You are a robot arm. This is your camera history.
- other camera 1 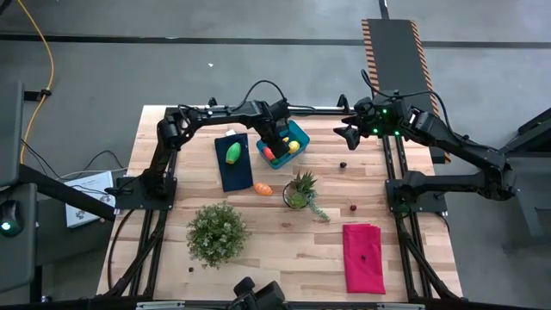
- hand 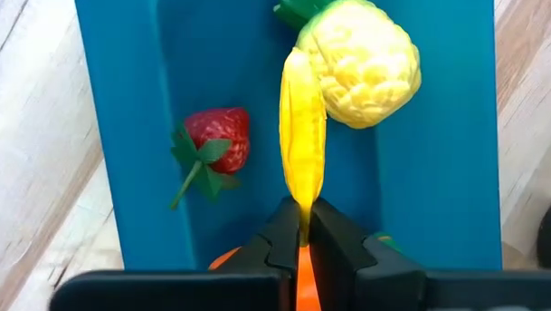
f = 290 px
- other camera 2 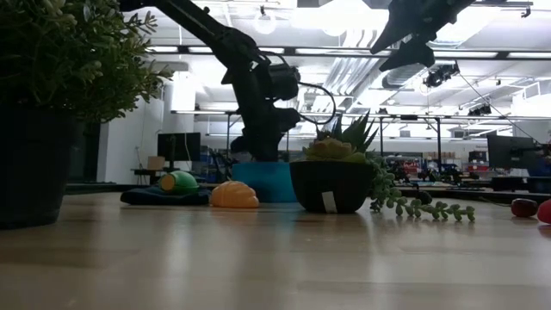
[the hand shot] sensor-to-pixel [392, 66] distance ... 10.5 cm
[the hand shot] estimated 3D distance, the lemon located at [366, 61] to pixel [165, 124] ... 9.4 cm
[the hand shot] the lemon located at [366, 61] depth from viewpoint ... 10.5 cm
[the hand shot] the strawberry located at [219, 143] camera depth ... 11.7 cm
